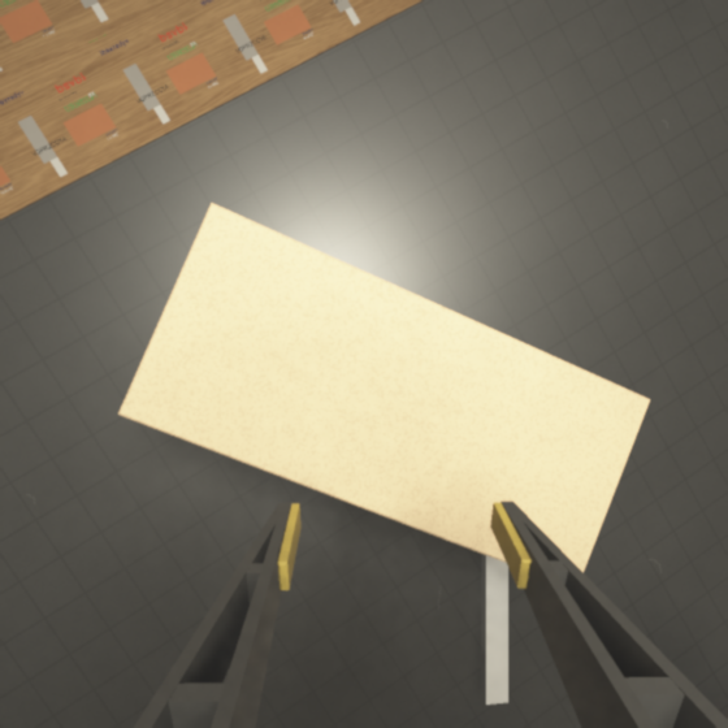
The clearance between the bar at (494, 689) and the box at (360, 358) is 4 mm.
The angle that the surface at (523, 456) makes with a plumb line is 90 degrees.
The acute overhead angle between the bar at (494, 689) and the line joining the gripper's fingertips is 90 degrees.
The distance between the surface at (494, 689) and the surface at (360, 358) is 180 mm.
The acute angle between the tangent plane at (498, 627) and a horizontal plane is 0 degrees.
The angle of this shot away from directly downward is 6 degrees.
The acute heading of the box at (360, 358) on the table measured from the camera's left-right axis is 23 degrees.
